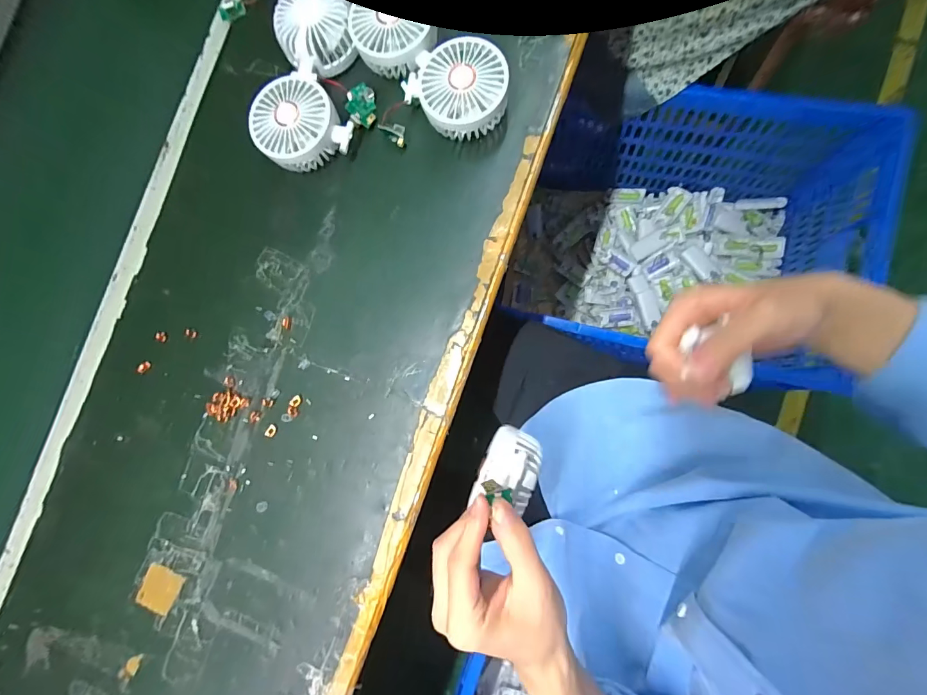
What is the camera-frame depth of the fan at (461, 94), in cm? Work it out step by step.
Edge pixels: (401, 85), (508, 85)
Physical span across the view ~ 11.1 cm
Span in the image = 508 - 401 = 107 px
Focal length ~ 410 px
Distance = focal length * physical span / span in the image = 410 * 11.1 / 107 = 42.5 cm
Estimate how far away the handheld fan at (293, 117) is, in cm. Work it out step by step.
Edge pixels: (267, 84), (321, 166)
Physical span across the view ~ 10.8 cm
Span in the image = sqrt((321 - 267)**2 + (166 - 84)**2) = 98 px
Distance = focal length * physical span / span in the image = 410 * 10.8 / 98 = 45.2 cm
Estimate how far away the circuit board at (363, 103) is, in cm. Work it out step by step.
Edge pixels: (363, 83), (363, 127)
Physical span across the view ~ 5.0 cm
Span in the image = 127 - 83 = 44 px
Distance = focal length * physical span / span in the image = 410 * 5.0 / 44 = 46.6 cm
